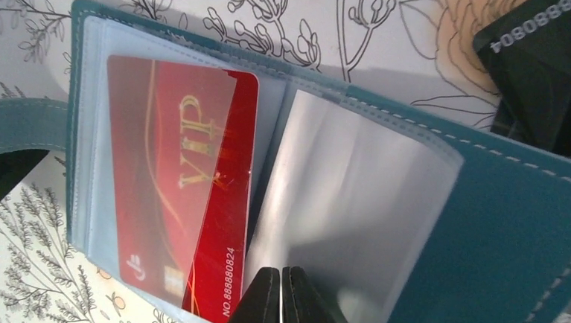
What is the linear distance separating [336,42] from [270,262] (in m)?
0.07

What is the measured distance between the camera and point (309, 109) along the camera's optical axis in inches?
3.21

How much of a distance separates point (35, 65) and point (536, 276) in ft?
0.60

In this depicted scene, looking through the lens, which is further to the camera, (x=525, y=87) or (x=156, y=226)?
(x=156, y=226)

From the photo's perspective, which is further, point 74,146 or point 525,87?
point 74,146

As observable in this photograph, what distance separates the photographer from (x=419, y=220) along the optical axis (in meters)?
0.07

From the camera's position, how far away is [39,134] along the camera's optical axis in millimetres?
122

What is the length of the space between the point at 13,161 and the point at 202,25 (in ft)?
0.32

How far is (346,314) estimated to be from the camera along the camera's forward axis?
86 mm

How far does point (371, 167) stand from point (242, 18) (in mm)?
58

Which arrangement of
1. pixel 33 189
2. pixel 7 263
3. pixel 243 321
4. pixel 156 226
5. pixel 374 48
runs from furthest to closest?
1. pixel 7 263
2. pixel 33 189
3. pixel 156 226
4. pixel 374 48
5. pixel 243 321

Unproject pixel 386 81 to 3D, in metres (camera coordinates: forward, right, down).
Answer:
(0.085, 0.027, -0.021)

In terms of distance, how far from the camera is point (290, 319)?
69 mm

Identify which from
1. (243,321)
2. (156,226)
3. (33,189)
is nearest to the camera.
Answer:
(243,321)

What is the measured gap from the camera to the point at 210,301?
0.10 metres

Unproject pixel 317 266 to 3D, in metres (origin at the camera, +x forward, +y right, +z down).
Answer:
(0.087, 0.009, 0.029)

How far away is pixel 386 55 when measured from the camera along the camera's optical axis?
84mm

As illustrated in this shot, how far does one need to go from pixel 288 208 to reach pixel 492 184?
48 millimetres

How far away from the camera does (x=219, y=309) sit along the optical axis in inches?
4.02

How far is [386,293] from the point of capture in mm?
81

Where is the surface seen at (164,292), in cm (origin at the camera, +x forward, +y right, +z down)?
(11.2, -4.3, 4.7)

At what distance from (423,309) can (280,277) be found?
38mm

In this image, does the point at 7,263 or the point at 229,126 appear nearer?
the point at 229,126
